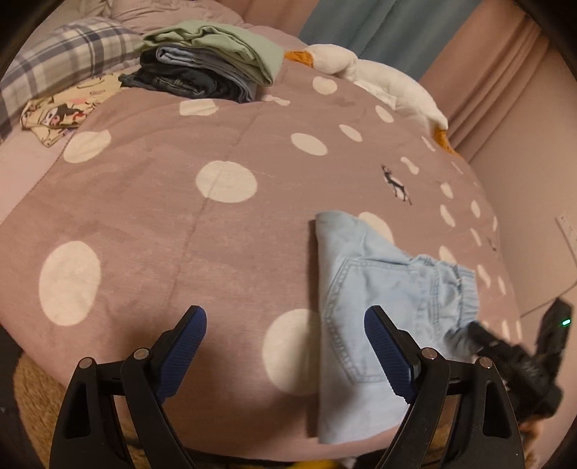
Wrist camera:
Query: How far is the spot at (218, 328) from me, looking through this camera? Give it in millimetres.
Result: About 139 millimetres.
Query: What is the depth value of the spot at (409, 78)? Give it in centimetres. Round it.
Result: About 58 centimetres.
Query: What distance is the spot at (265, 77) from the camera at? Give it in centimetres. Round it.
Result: About 30 centimetres.
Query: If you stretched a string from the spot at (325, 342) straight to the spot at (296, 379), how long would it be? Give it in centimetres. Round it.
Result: About 3 centimetres.
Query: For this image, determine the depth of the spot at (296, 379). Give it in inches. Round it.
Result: About 5 inches.
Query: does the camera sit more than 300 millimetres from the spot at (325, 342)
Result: No.
